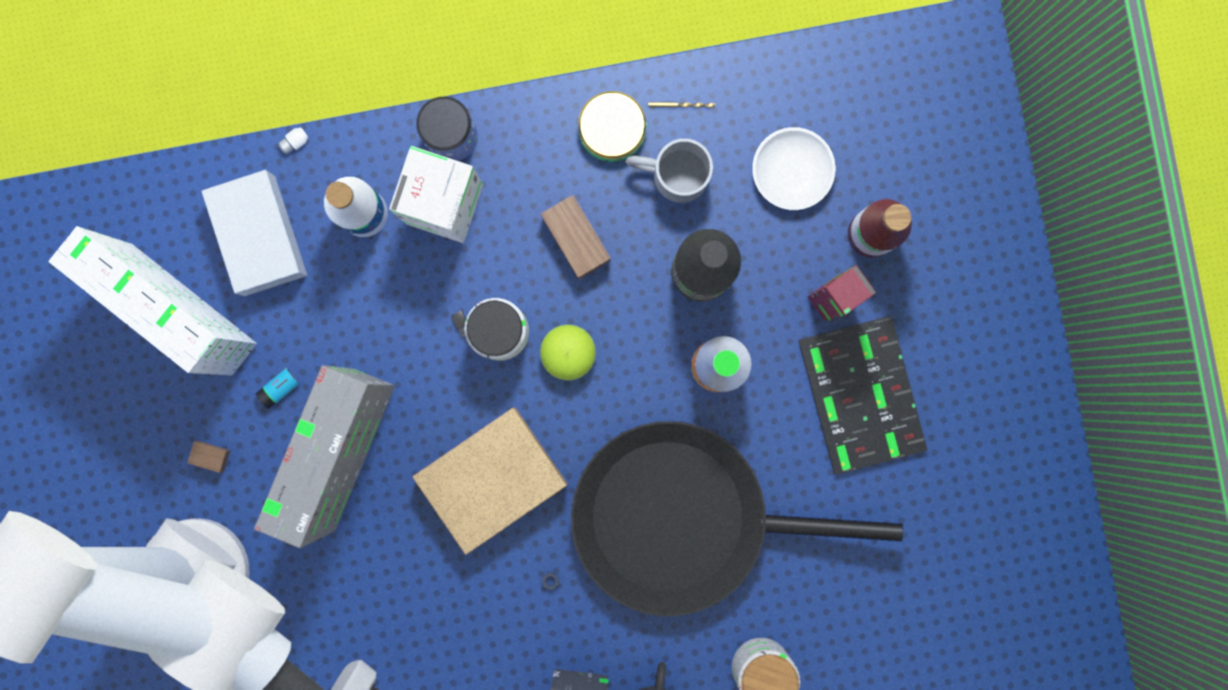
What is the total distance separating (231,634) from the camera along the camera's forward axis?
2.03 meters

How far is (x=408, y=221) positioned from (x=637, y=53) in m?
0.87

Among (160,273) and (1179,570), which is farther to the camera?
(160,273)

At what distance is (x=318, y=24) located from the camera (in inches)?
125.15

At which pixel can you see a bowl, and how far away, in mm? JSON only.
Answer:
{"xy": [793, 168], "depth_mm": 2490}

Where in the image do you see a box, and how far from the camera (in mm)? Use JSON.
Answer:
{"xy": [489, 480], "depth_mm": 2421}

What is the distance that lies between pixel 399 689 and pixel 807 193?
0.80 meters

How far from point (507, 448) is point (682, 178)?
1.324 ft

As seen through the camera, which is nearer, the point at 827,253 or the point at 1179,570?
the point at 1179,570

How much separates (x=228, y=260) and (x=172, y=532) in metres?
0.34

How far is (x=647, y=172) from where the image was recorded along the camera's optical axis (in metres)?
2.49

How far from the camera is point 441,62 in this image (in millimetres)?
3178

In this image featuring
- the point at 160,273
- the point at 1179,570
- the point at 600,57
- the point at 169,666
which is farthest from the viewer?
the point at 600,57

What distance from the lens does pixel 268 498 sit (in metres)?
2.20

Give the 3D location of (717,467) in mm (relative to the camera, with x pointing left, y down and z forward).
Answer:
(-129, 153, 2480)

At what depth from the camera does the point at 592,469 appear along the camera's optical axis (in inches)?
96.40

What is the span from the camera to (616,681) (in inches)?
97.52

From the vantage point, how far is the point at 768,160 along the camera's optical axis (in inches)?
97.96

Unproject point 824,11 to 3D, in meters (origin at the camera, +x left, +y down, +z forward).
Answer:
(-0.338, -0.536, 3.181)
